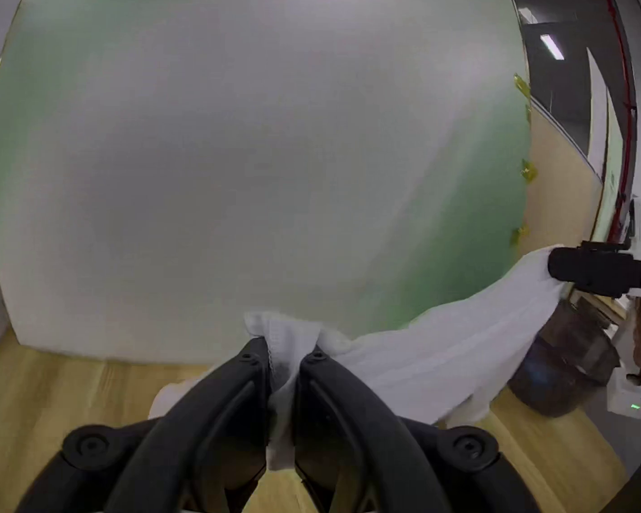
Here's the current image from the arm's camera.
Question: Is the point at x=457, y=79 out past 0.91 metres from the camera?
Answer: no

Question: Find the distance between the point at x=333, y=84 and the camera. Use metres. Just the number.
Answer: 0.298

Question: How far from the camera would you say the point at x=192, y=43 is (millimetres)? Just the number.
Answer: 212

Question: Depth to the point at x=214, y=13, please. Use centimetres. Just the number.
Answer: 20.5

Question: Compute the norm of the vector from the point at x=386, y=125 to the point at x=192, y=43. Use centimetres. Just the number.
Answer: 29.4

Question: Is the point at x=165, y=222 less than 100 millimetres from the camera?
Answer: no

